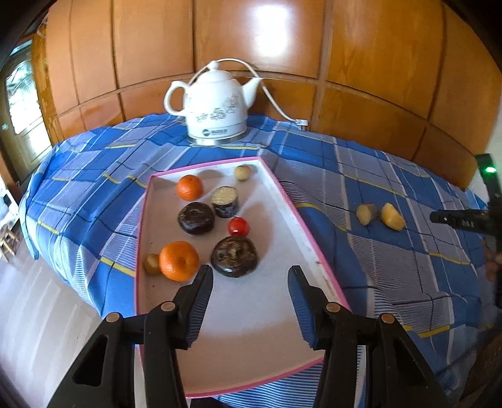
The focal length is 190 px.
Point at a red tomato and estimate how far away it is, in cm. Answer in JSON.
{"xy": [237, 225], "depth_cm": 22.0}
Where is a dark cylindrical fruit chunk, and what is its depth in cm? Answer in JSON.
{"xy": [196, 218], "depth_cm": 22.4}
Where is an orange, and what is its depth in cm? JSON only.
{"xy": [178, 258], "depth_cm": 17.3}
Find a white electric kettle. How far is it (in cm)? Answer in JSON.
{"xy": [216, 104], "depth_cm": 35.0}
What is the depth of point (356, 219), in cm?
27.0
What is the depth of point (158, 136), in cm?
43.5
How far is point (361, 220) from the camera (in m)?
0.262
